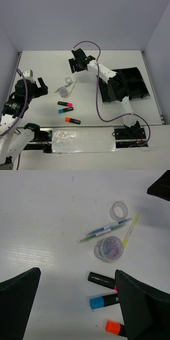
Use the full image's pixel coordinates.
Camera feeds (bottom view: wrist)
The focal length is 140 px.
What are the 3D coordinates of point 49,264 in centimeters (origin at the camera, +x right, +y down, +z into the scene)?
(-8.9, 2.2, 34.2)

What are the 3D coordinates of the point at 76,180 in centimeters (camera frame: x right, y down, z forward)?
(-2.3, -20.5, 38.3)

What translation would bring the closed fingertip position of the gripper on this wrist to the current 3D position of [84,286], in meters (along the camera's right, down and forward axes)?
(0.009, 0.062, 0.210)

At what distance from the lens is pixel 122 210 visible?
0.407 m

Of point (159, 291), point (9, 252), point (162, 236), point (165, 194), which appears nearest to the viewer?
point (159, 291)

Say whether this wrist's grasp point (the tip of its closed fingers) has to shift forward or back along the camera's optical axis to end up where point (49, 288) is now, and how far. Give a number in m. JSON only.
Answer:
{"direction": "forward", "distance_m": 0.187}

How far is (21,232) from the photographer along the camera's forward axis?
13.10 inches

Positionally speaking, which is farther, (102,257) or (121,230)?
(121,230)

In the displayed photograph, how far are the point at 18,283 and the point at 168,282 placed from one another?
450 millimetres

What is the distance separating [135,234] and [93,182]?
191 mm

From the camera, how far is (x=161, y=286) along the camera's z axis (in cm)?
41.8

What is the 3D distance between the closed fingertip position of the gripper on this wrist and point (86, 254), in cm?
22.0

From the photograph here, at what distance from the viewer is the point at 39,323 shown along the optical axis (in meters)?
0.322

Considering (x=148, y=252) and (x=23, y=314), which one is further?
(x=148, y=252)

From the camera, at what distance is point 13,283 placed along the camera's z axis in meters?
0.096

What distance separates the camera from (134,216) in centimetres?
41.7

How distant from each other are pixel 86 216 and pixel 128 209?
132 mm

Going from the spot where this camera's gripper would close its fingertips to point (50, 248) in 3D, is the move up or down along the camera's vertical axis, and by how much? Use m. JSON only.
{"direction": "up", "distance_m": 0.034}

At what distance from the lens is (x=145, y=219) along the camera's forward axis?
0.427 metres

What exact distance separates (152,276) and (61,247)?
0.277m

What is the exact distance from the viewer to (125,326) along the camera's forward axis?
11.2cm

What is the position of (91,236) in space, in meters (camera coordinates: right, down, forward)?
(0.017, -0.050, 0.376)

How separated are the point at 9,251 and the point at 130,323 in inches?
12.22

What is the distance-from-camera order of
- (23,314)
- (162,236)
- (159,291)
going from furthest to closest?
(162,236)
(23,314)
(159,291)

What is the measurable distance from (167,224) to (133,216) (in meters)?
0.124

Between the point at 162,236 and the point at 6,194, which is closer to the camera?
the point at 6,194

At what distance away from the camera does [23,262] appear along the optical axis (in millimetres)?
327
